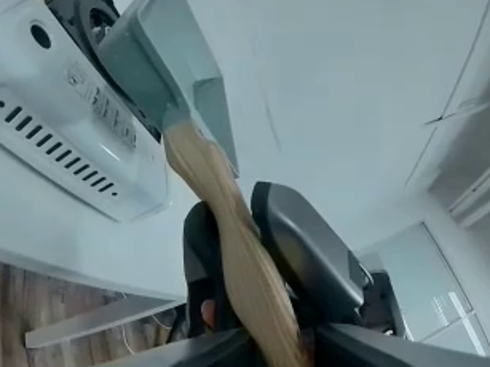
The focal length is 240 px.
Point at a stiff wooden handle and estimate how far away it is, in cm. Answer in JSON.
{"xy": [254, 284], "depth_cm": 7.8}
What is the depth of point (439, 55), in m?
0.887
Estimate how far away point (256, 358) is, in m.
0.079
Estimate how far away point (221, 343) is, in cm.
7.0
